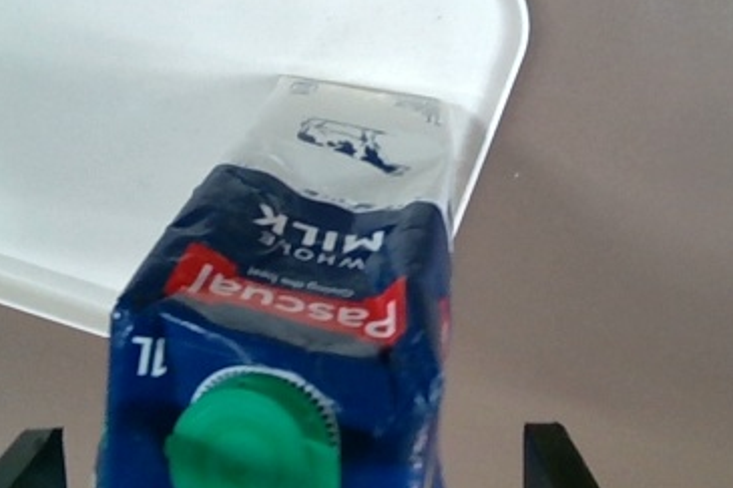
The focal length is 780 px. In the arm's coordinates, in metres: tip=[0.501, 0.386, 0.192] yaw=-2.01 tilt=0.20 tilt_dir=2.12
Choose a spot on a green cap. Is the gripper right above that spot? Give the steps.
Green cap: at (250, 468)
Going straight down, the gripper lands at: (295, 438)
Offset right in the image ≈ -0.004 m
Offset up in the image ≈ 0.011 m, ignoring height (the point only appears below the landing spot because of the viewpoint)
Image right, in the arm's axes = (cos(yaw), sin(yaw)) = (cos(-2.01), sin(-2.01)) = (-0.425, -0.905)
Image up, in the arm's axes = (-sin(yaw), cos(yaw)) = (0.905, -0.425)
Move = offset right × image right + offset up × image up = -0.004 × (-0.425, -0.905) + 0.011 × (0.905, -0.425) = (0.012, -0.001) m
New position = tip + move = (0.501, 0.386) + (0.012, -0.001) = (0.513, 0.385) m
Length of the move = √(0.012² + (-0.001)²) = 0.012 m
Lined up (within 0.02 m)? 0.012 < 0.02, so yes
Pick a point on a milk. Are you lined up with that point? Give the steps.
Milk: at (280, 374)
Going straight down, the gripper lands at: (295, 438)
Offset right in the image ≈ 0.000 m
Offset up in the image ≈ 0.025 m
Image right, in the arm's axes = (cos(yaw), sin(yaw)) = (cos(-2.01), sin(-2.01)) = (-0.425, -0.905)
Image up, in the arm's axes = (-sin(yaw), cos(yaw)) = (0.905, -0.425)
Move = offset right × image right + offset up × image up = 0.000 × (-0.425, -0.905) + 0.025 × (0.905, -0.425) = (0.023, -0.011) m
New position = tip + move = (0.501, 0.386) + (0.023, -0.011) = (0.524, 0.375) m
Length of the move = √(0.023² + (-0.011)²) = 0.025 m
Lined up (within 0.02 m)? 0.025 ≥ 0.02, so no
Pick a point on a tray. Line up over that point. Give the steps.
Tray: at (139, 71)
Going straight down, the gripper lands at: (295, 438)
Offset right in the image ≈ -0.097 m
Offset up in the image ≈ 0.045 m
Image right, in the arm's axes = (cos(yaw), sin(yaw)) = (cos(-2.01), sin(-2.01)) = (-0.425, -0.905)
Image up, in the arm's axes = (-sin(yaw), cos(yaw)) = (0.905, -0.425)
Move = offset right × image right + offset up × image up = -0.097 × (-0.425, -0.905) + 0.045 × (0.905, -0.425) = (0.082, 0.069) m
New position = tip + move = (0.501, 0.386) + (0.082, 0.069) = (0.583, 0.455) m
Length of the move = √(0.082² + 0.069²) = 0.107 m
Lined up before moving (within 0.02 m)? 0.107 ≥ 0.02, so no
